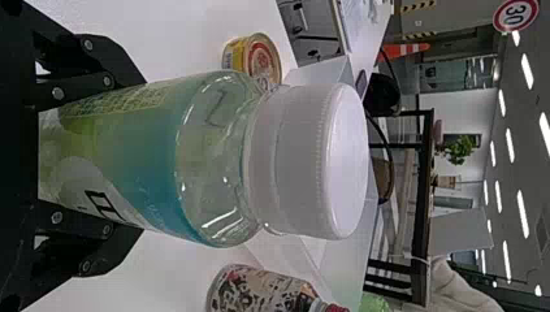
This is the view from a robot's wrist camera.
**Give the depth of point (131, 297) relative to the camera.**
Looks like 21.2 centimeters.

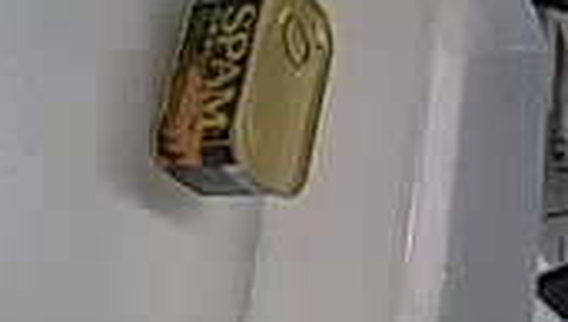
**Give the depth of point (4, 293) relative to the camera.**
Looks like 27.1 centimeters.

